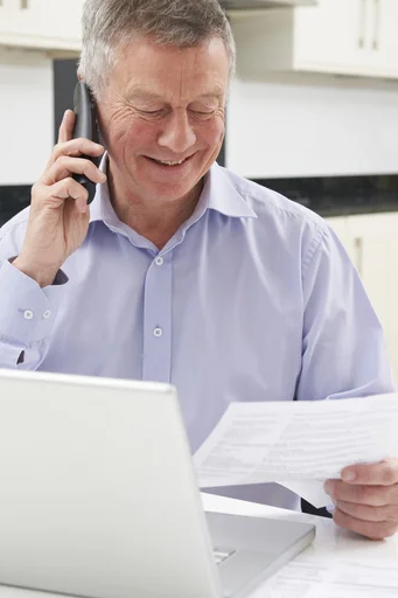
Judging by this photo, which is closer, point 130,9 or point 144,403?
point 144,403

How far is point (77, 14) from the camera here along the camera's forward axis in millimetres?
3599

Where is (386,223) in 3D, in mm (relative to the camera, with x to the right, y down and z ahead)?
(822, -329, 4638)

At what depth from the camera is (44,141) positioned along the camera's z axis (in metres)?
4.05

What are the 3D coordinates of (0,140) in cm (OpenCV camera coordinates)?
(-73, -59, 391)

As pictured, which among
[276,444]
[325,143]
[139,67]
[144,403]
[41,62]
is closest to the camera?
[144,403]

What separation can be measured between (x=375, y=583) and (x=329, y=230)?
73cm

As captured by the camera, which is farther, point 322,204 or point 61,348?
point 322,204

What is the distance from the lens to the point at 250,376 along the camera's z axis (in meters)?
1.61

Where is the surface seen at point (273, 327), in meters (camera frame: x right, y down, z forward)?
(0.11, 0.04, 1.63)

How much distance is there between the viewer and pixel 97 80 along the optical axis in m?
1.59

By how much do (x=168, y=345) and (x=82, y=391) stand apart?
759mm

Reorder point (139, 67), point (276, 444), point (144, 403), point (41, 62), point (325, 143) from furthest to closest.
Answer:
1. point (325, 143)
2. point (41, 62)
3. point (139, 67)
4. point (276, 444)
5. point (144, 403)

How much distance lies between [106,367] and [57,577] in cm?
61

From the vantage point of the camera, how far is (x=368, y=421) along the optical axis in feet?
3.64

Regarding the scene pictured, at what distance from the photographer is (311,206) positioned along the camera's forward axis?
14.9 ft

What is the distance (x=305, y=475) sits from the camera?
120 centimetres

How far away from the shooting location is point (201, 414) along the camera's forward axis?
1.61 meters

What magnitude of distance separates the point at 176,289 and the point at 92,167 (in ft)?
0.75

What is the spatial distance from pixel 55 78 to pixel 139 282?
2.54 m

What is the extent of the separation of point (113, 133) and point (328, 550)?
2.34 ft

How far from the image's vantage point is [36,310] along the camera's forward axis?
1532mm

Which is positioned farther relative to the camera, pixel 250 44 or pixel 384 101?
pixel 384 101
